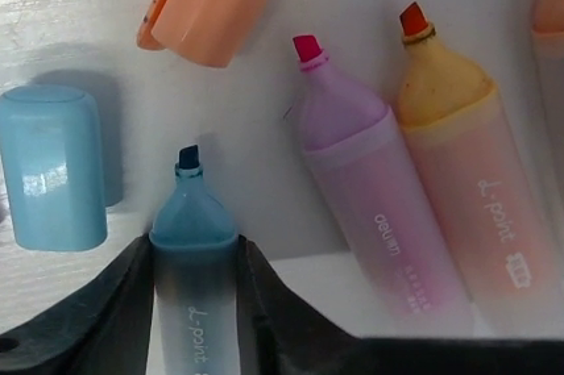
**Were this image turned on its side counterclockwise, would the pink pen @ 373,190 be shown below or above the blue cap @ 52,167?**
above

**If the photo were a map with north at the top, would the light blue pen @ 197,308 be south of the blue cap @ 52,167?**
yes

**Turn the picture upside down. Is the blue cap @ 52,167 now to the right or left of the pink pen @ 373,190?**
right

